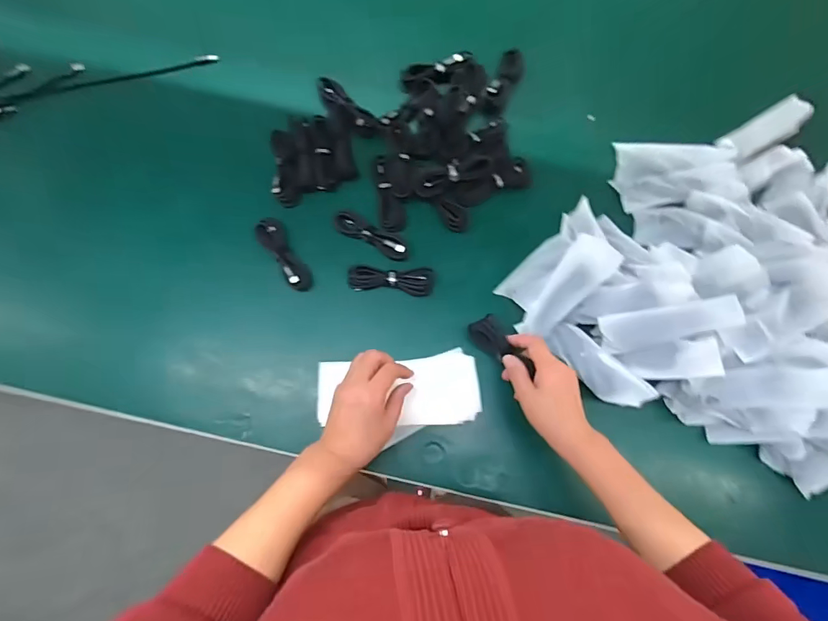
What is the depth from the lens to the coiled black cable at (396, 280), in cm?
56.4
